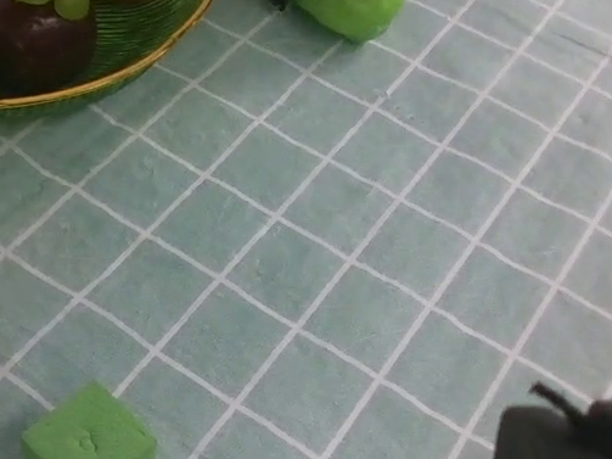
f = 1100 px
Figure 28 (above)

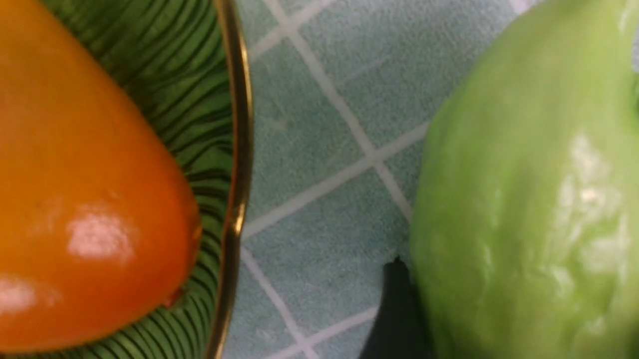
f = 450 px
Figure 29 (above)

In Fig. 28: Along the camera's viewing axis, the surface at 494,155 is 23.3 inches out.
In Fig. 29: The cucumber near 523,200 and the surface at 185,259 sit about 3.0 inches from each other.
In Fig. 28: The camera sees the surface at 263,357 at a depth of 18.4 inches.
